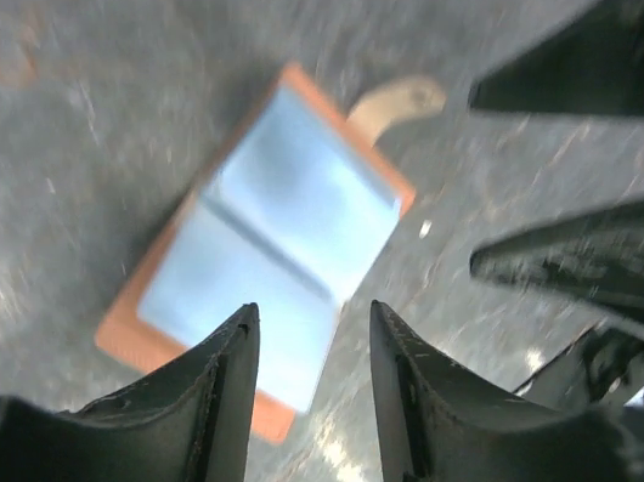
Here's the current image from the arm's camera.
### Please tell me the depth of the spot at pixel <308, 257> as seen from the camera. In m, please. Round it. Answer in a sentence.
The camera is separated from the spot at pixel <308, 257> by 0.24 metres.

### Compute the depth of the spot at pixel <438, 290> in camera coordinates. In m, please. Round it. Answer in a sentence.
The distance between the lens and the spot at pixel <438, 290> is 0.30 metres.

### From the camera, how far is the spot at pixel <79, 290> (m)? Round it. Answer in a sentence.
The z-distance from the camera to the spot at pixel <79, 290> is 0.21 metres.

